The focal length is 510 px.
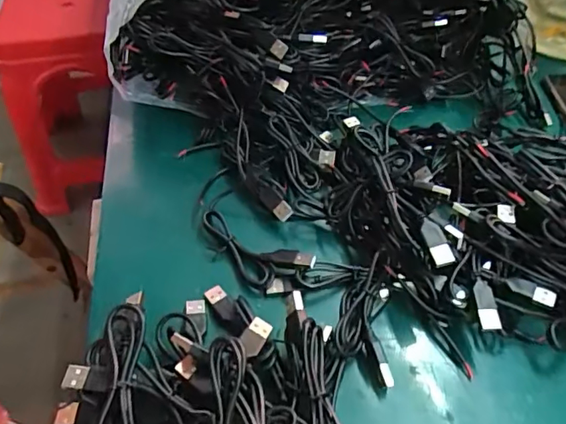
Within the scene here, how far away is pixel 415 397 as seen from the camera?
0.328 m

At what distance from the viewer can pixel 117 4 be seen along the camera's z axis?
1.372 ft

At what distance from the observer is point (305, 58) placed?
479 millimetres

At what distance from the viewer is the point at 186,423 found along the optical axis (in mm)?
289

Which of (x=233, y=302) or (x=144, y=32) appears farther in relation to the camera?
(x=144, y=32)

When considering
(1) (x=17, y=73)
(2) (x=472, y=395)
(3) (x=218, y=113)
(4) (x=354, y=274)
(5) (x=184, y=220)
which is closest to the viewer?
(2) (x=472, y=395)

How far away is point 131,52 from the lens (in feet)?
1.439

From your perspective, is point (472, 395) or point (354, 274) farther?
point (354, 274)

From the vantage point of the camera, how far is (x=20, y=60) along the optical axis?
105.3cm

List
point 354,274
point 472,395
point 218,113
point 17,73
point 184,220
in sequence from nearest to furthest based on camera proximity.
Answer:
point 472,395, point 354,274, point 184,220, point 218,113, point 17,73

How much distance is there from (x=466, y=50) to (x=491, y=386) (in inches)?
13.61

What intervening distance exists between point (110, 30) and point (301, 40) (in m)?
0.161

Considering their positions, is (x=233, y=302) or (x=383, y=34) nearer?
(x=233, y=302)

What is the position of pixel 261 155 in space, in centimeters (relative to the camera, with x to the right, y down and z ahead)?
(-1.8, -4.9, 43.9)

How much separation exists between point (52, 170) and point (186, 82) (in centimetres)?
91.3

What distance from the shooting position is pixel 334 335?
33.3 cm

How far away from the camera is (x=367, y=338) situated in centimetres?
33.3

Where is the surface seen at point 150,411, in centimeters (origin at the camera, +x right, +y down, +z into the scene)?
(-7.3, 11.1, 29.9)

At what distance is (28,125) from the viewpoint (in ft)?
3.866

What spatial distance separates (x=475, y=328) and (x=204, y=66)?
302 mm

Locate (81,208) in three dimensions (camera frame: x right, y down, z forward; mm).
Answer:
(-500, -13, 1299)

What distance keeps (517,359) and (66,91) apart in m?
1.466

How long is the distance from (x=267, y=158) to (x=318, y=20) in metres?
0.161
